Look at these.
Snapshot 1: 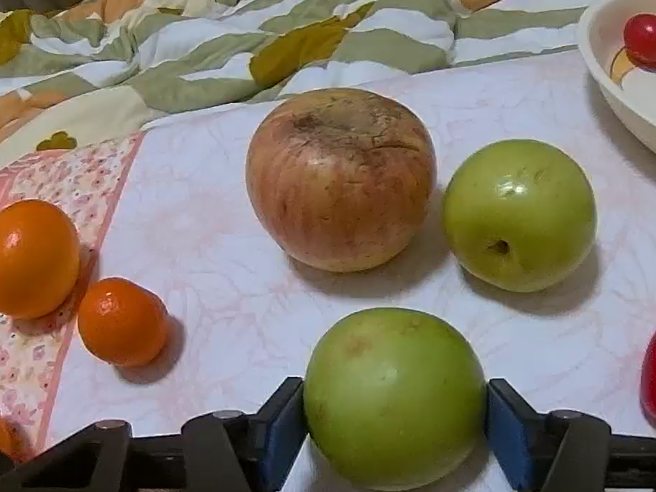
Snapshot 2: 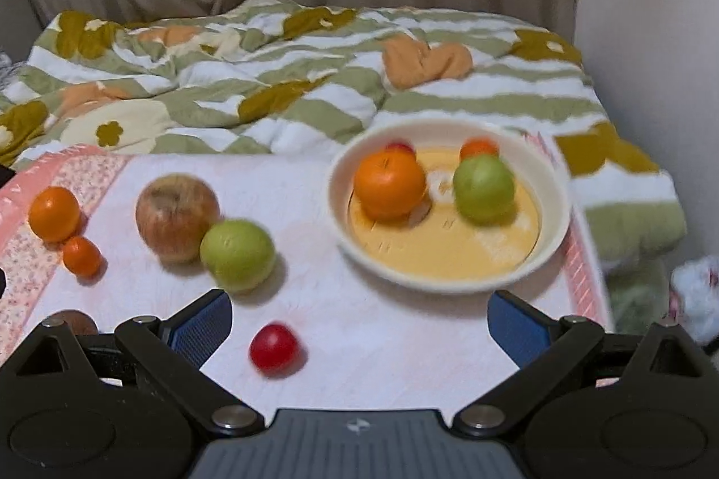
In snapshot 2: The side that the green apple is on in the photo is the right.
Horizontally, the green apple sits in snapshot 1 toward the right.
